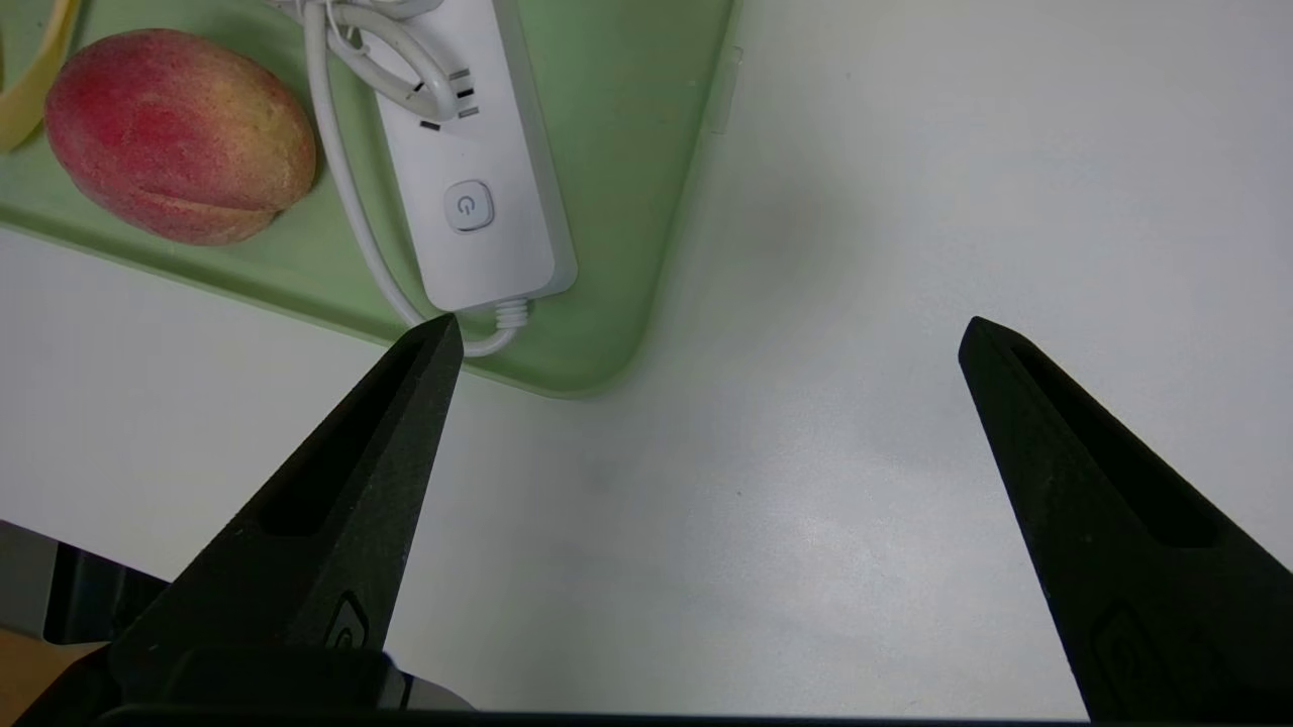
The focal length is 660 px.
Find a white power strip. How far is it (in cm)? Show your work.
Position in the image: (473, 160)
Edges: (396, 171), (545, 136)
Apparent size = √((545 - 396)² + (171 - 136)²) = 153 px
True size ≈ 5.3 cm
Depth = focal length × true size / apparent size = 660 × 5.3 / 153 = 22.9 cm
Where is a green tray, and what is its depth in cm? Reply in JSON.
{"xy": [621, 52], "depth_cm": 23.9}
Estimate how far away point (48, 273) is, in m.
0.292
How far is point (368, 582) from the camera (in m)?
0.081
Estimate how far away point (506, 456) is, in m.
0.266
